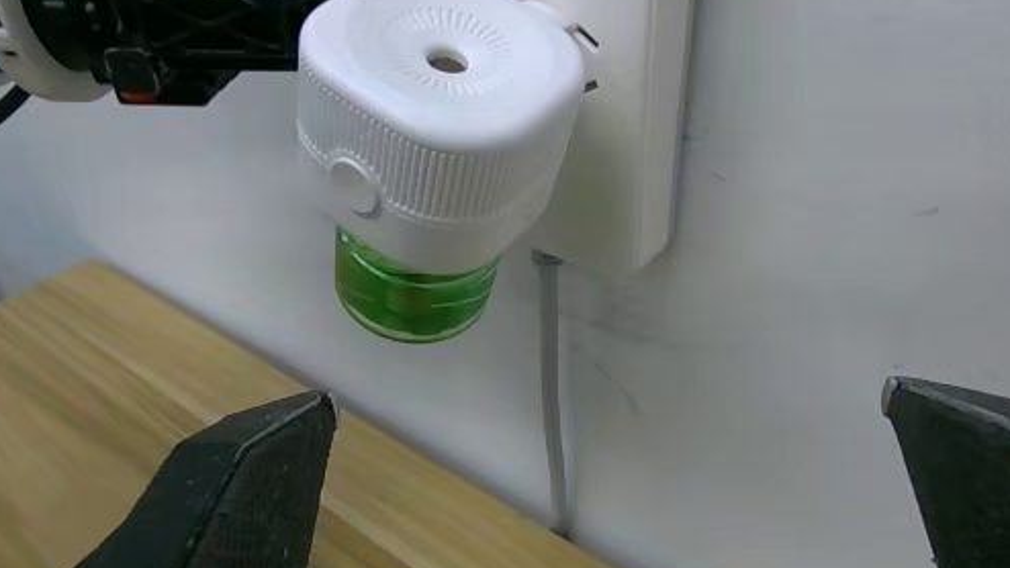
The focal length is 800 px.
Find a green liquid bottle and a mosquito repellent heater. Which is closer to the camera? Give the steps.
Green liquid bottle: pixel (416, 280), depth: about 17.1 cm
Mosquito repellent heater: pixel (436, 101), depth: about 14.0 cm
Compare the depths: 14.0 < 17.1
Answer: mosquito repellent heater
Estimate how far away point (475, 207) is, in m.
0.150
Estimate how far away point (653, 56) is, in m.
0.188
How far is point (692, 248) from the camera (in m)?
0.247
